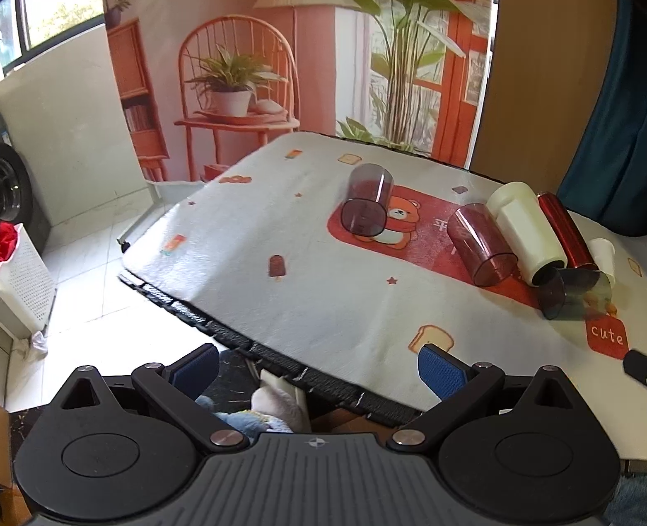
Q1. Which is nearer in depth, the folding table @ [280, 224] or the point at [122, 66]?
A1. folding table @ [280, 224]

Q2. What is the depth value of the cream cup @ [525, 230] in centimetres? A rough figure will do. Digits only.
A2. 34

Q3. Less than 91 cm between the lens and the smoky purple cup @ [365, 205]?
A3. yes

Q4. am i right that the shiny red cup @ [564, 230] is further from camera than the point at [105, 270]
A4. no

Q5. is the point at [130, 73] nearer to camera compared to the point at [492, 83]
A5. no

